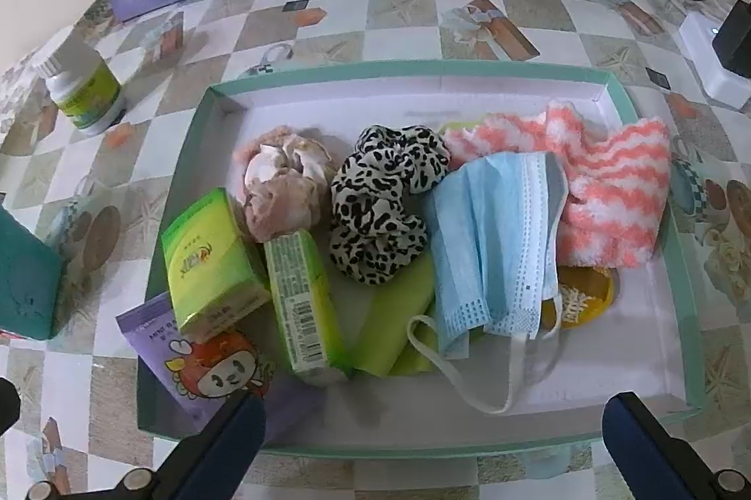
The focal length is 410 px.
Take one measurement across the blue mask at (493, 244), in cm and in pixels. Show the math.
Real span ≈ 12.5 cm
Edge pixels: (474, 407), (504, 153)
Apparent span = √((504 − 474)² + (407 − 153)²) = 256 px
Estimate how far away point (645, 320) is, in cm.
20.7
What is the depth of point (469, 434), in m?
0.19
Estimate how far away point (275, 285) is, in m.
0.16
